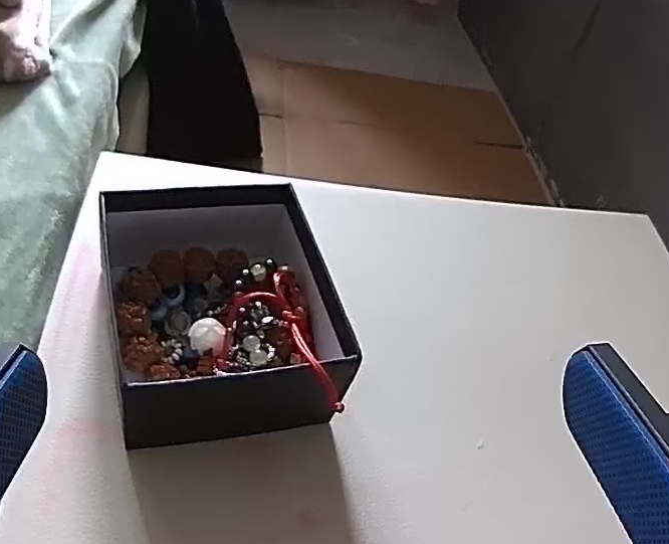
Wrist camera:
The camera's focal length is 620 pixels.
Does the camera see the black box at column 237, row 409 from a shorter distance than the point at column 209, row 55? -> Yes.
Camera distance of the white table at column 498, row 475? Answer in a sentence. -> Measured from the camera, the white table at column 498, row 475 is 30 cm away.
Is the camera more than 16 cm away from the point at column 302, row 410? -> Yes.
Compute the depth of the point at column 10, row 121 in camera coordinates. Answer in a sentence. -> Along the camera's viewing axis, the point at column 10, row 121 is 39 cm out.
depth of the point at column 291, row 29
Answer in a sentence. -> The depth of the point at column 291, row 29 is 147 cm.
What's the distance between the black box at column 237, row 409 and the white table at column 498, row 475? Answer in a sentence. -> A string stretched from the black box at column 237, row 409 to the white table at column 498, row 475 would measure 14 cm.
